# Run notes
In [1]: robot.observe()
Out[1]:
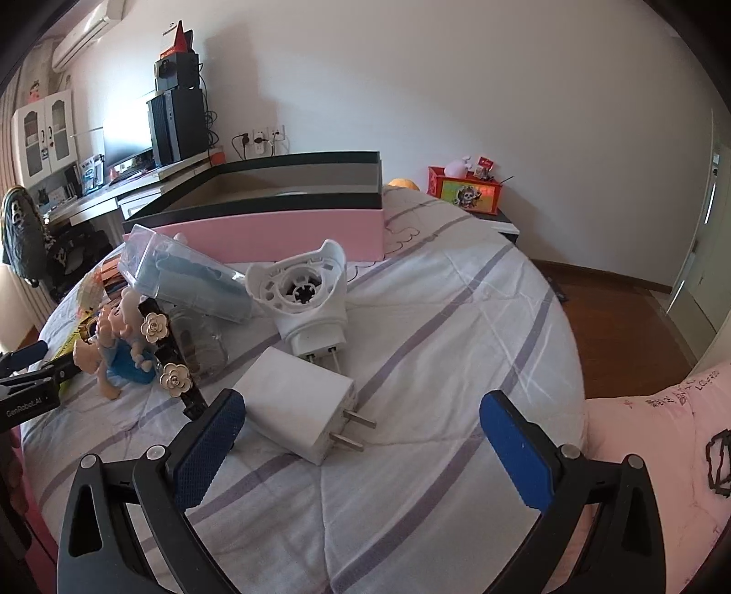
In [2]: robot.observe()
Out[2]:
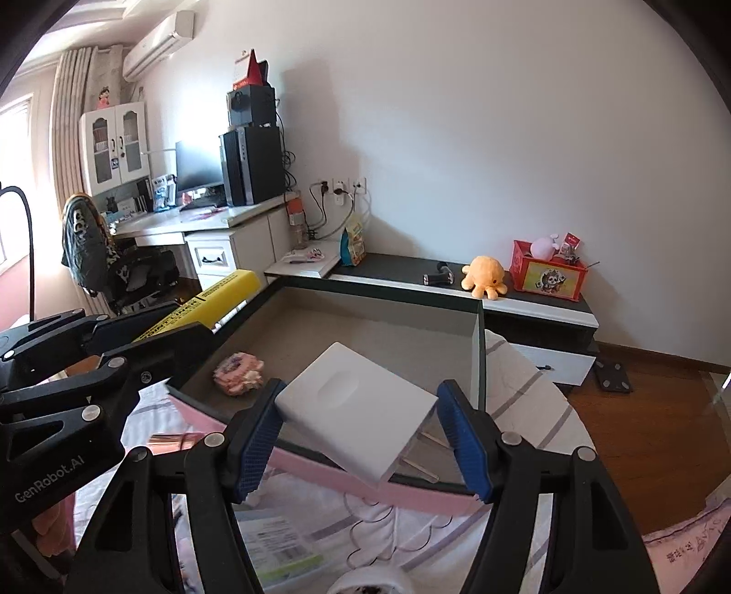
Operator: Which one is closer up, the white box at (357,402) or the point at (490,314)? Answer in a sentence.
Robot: Between the white box at (357,402) and the point at (490,314), the one more in the foreground is the white box at (357,402).
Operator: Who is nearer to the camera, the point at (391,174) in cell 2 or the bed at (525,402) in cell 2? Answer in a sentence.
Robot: Between the point at (391,174) in cell 2 and the bed at (525,402) in cell 2, the lens is nearest to the bed at (525,402) in cell 2.
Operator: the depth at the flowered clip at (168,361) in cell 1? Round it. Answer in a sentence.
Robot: Measured from the camera, the flowered clip at (168,361) in cell 1 is 11 centimeters away.
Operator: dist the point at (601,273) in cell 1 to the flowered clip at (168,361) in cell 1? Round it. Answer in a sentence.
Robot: The distance separating the point at (601,273) in cell 1 and the flowered clip at (168,361) in cell 1 is roughly 236 centimeters.
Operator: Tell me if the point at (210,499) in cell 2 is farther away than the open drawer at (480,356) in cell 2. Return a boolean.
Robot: false
